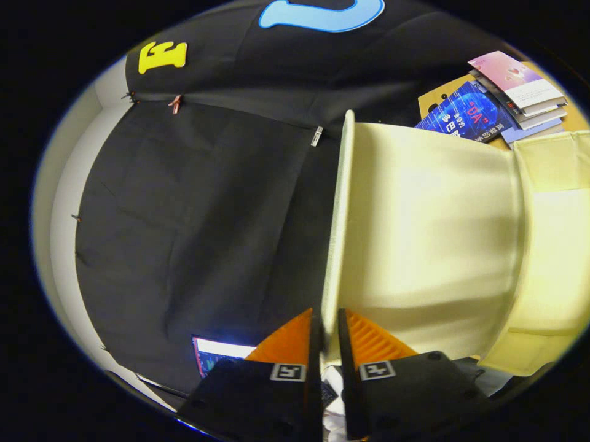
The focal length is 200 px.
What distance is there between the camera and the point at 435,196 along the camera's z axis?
5.97 inches

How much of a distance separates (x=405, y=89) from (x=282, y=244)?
808 millimetres

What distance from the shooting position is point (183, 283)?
0.640m

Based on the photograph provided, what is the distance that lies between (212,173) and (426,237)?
732 mm

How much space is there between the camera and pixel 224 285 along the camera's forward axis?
0.670 metres

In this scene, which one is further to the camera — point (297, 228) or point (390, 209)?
point (297, 228)

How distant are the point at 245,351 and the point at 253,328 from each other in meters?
0.122

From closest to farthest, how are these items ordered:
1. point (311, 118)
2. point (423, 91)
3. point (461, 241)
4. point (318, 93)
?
point (461, 241) < point (423, 91) < point (318, 93) < point (311, 118)

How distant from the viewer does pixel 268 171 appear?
0.736m

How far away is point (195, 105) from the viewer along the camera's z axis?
2.295 ft

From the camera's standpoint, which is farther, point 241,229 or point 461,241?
point 241,229

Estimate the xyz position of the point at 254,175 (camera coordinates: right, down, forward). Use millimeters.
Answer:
(-153, -191, 726)

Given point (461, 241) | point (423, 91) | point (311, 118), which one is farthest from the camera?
point (311, 118)

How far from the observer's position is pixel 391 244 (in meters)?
0.153

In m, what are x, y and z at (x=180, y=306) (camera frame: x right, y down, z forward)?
(-0.459, 0.361, 0.625)

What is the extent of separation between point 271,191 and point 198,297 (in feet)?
1.747

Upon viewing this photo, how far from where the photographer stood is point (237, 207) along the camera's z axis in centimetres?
70.6

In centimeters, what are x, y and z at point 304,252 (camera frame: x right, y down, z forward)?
(3.3, 13.3, 73.4)

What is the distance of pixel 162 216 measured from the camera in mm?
651

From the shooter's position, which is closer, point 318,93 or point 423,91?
point 423,91

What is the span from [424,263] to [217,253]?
66.7cm

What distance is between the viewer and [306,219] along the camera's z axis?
0.745 meters

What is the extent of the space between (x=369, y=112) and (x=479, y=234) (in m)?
0.750
